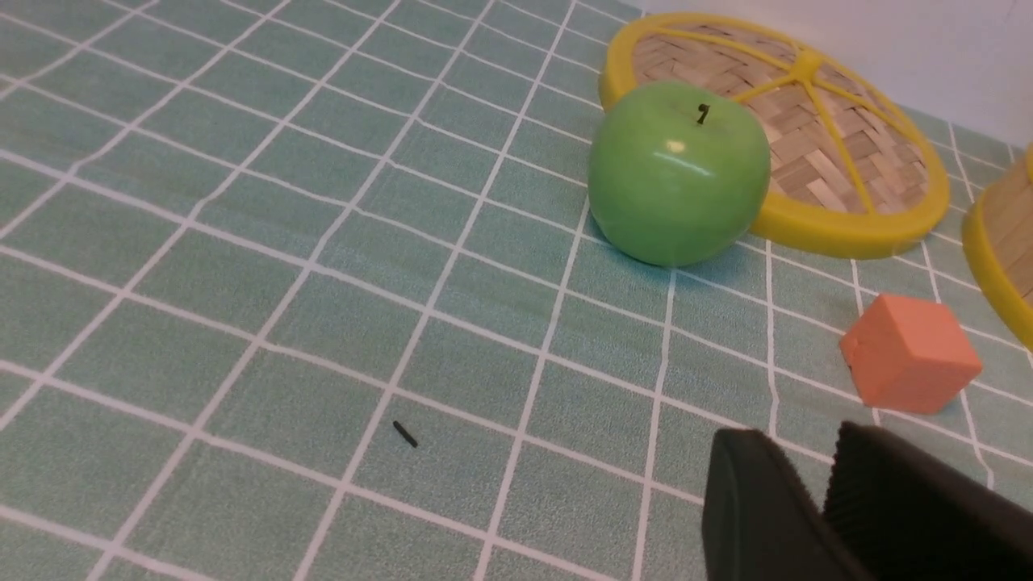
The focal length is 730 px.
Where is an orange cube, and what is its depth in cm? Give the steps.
Pixel: (912, 353)
Endpoints: (861, 398), (952, 313)
Size in pixels = √((952 − 861)² + (398 − 313)²) = 125 px
True size ≈ 5.3 cm
Distance from the camera = focal length × true size ÷ size in pixels = 730 × 5.3 ÷ 125 = 31.0 cm
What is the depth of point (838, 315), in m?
0.351
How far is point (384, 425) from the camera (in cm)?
24.0
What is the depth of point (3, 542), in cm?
18.7
